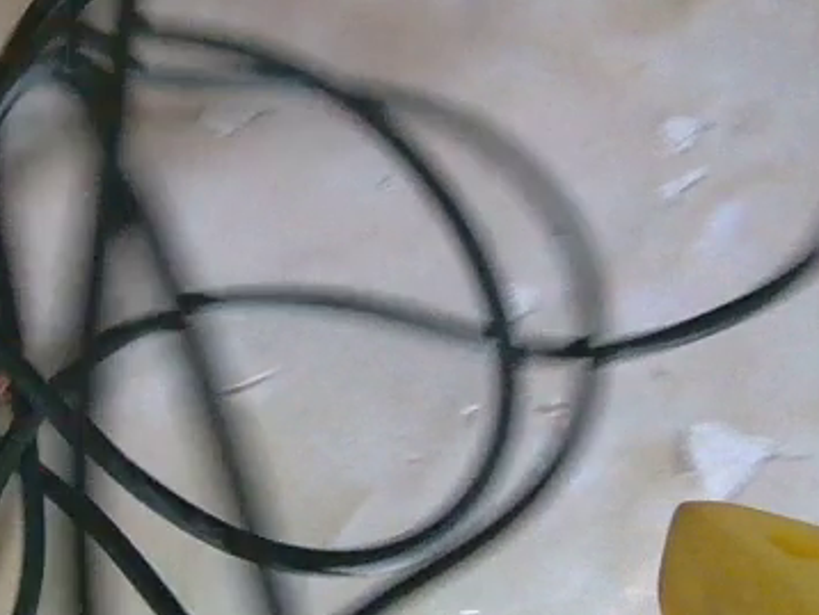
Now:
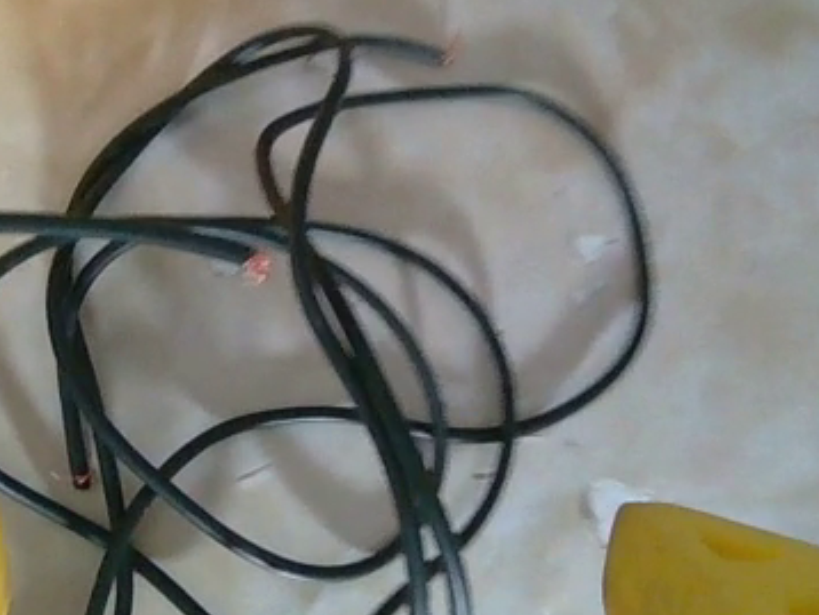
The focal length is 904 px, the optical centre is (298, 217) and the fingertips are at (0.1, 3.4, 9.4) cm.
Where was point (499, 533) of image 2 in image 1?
[571, 484]
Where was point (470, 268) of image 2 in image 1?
[530, 143]
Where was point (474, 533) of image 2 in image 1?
[538, 482]
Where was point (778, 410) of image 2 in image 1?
out of view
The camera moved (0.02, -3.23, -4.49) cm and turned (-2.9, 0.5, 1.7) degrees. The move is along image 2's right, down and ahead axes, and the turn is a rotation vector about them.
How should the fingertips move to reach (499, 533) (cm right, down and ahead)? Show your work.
Same point in image 1: (571, 484)
Lens distortion: small
With the camera's turn undone = (571, 484) rotated by (2.9, -0.5, -1.7) degrees = (566, 426)
Shift in y = 426 - 533 = -107 px
Pixels from centre = 426 - 217 = 209 px
Depth = (focal length * move down - pixels from centre * move ahead) / shift = (904 * (-3.23) - 209 * (-4.49)) / (-107) = (-2919.92 - (-938.41)) / (-107) = -1981.51 / (-107) = 18.5 cm
Right of the camera = (x - centre x) * depth / focal length = (499 - 298) * 18.5 / 904 = 4.1 cm
Down from the camera = (y - centre y) * depth / focal length = (533 - 217) * 18.5 / 904 = 6.5 cm
From the fingertips = (right, down, depth) - fingertips = (4.1, 6.5, 18.5) - (0.1, 3.4, 9.4) = (4.0, 3.1, 9.1) cm
Would the fingertips close on that exact spot? no
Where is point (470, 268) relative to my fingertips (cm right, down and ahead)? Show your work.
Same point in image 1: (530, 143)
Lens distortion: small
With the camera's turn undone = (530, 143) rotated by (2.9, -0.5, -1.7) degrees = (520, 90)
Shift in y = 90 - 268 = -178 px
Pixels from centre = 90 - 217 = -127 px
Depth = (focal length * move down - pixels from centre * move ahead) / shift = (904 * (-3.23) - (-127) * (-4.49)) / (-178) = (-2919.92 - 570.23) / (-178) = -3490.15 / (-178) = 19.6 cm
Right of the camera = (x - centre x) * depth / focal length = (470 - 298) * 19.6 / 904 = 3.7 cm
Down from the camera = (y - centre y) * depth / focal length = (268 - 217) * 19.6 / 904 = 1.1 cm
From the fingertips = (right, down, depth) - fingertips = (3.7, 1.1, 19.6) - (0.1, 3.4, 9.4) = (3.6, -2.3, 10.2) cm
Would the fingertips close on that exact spot? no
